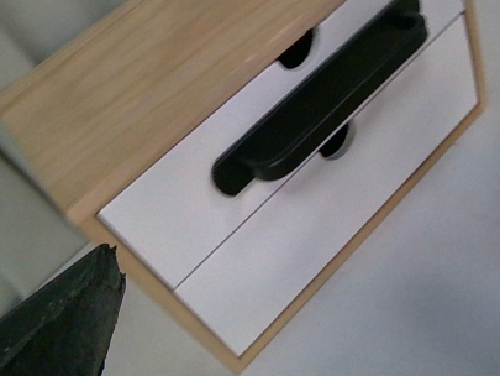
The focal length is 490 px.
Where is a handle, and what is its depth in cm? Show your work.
Location: (317, 108)
Edge pixels: (224, 192), (420, 14)
Span in pixels = √((420 - 224)² + (192 - 14)²) = 265 px
True span ≈ 17.9 cm
Depth = focal length · true span / span in pixels = 490 · 17.9 / 265 = 33.1 cm
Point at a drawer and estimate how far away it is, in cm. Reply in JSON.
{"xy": [243, 285], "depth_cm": 35.5}
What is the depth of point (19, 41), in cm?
46.3
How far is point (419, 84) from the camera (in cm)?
40.5
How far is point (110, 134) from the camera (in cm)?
30.0
